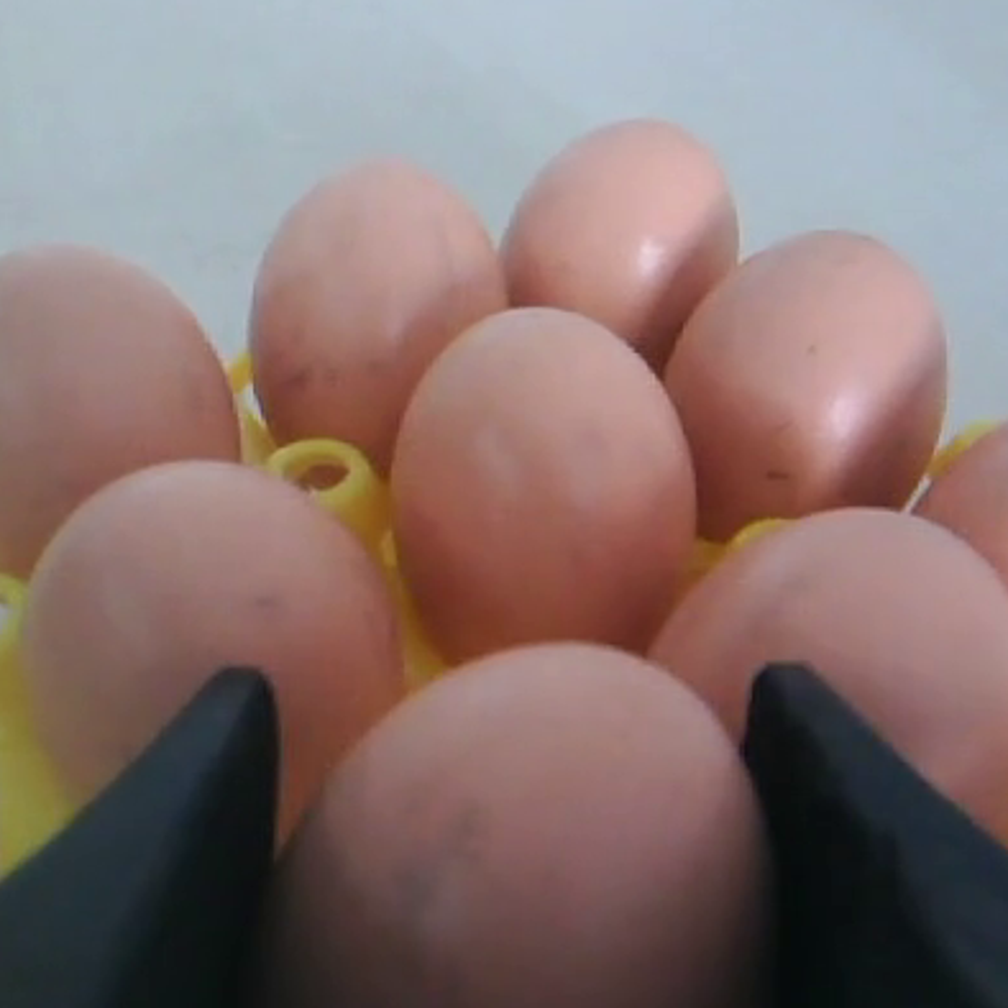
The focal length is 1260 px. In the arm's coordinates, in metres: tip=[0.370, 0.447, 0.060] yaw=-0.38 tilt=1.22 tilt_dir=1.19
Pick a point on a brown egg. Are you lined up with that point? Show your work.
Brown egg: at (512, 886)
Going straight down, the gripper lands at: (514, 758)
Offset right in the picture ≈ -0.001 m
Offset up in the picture ≈ -0.025 m
Picture right, in the arm's axes = (cos(yaw), sin(yaw)) = (cos(-0.38), sin(-0.38)) = (0.929, -0.371)
Picture up, in the arm's axes = (-sin(yaw), cos(yaw)) = (0.371, 0.929)
Move = offset right × picture right + offset up × picture up = -0.001 × (0.929, -0.371) + (-0.025) × (0.371, 0.929) = (-0.010, -0.023) m
New position = tip + move = (0.370, 0.447) + (-0.010, -0.023) = (0.360, 0.424) m
Distance to move = √((-0.010)² + (-0.023)²) = 0.025 m
Lined up (within 0.02 m)? 0.025 ≥ 0.02, so no
